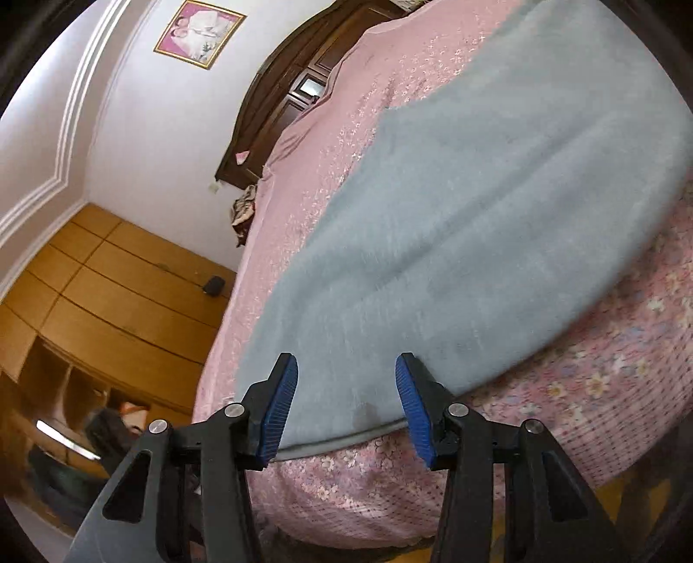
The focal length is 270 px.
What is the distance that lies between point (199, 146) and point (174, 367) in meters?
2.092

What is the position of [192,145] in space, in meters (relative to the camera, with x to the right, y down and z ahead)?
(-1.502, -1.434, 2.026)

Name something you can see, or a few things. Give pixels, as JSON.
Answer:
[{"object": "grey rolled hem", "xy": [341, 441]}]

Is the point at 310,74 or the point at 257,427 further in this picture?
the point at 310,74

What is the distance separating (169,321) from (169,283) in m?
0.482

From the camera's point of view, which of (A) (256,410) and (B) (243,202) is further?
(B) (243,202)

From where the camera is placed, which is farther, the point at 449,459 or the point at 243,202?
the point at 243,202

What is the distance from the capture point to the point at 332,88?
1.386m

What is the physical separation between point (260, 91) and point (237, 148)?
585 millimetres

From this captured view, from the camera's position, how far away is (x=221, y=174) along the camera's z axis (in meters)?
2.241

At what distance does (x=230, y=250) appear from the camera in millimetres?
2923

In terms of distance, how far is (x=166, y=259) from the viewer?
256.1 centimetres

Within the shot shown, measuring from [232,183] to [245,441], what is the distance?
2720 mm

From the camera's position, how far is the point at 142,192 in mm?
2230

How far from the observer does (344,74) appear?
1237 mm

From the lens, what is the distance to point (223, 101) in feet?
5.852

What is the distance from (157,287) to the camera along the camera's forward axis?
2291mm

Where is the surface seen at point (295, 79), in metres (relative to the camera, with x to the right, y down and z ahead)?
(-0.422, -1.769, 1.685)
